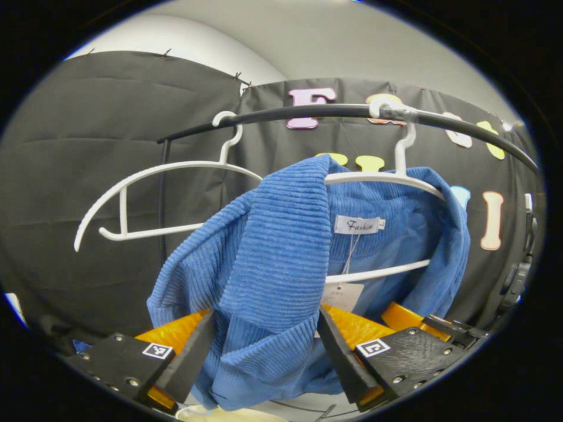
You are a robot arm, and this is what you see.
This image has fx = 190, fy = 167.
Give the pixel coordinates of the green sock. Green sock not found
Check whether the camera can see a black rail. Reply YES or NO. YES
